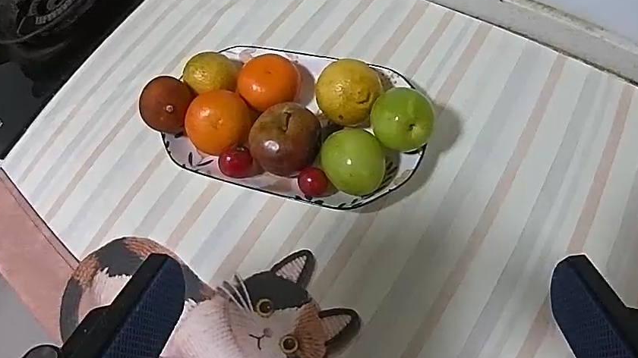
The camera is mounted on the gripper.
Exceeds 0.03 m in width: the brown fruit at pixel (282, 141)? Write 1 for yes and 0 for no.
1

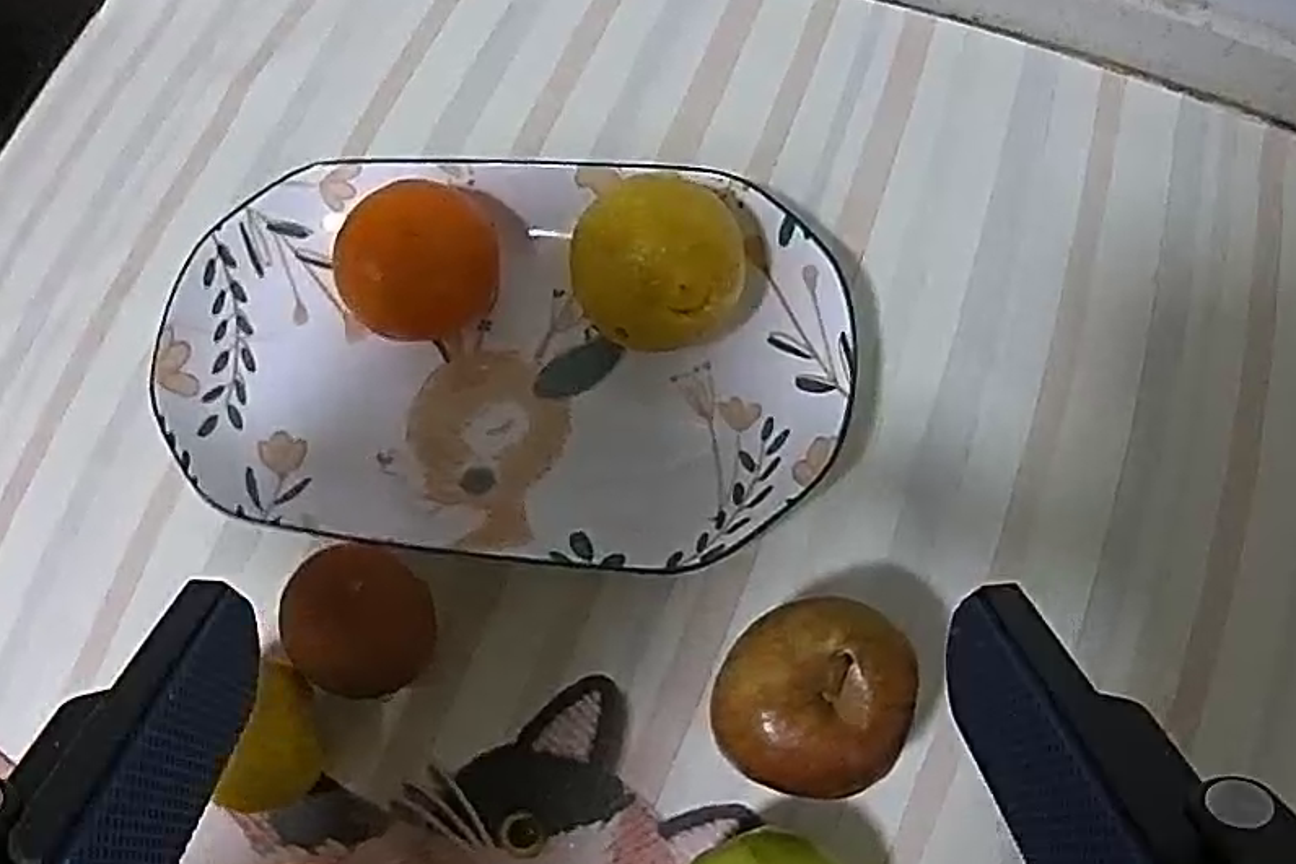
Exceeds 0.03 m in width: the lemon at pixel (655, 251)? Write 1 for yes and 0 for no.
1

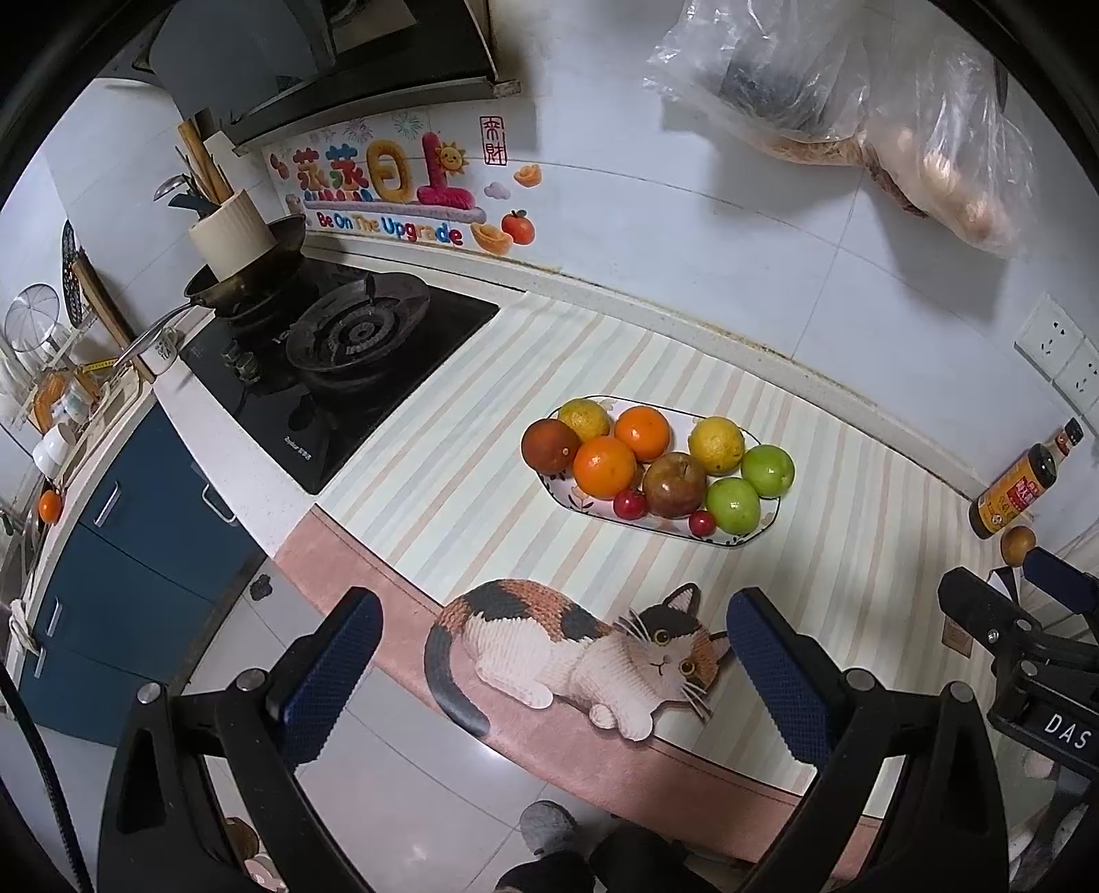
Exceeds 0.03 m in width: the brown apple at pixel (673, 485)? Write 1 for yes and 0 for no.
1

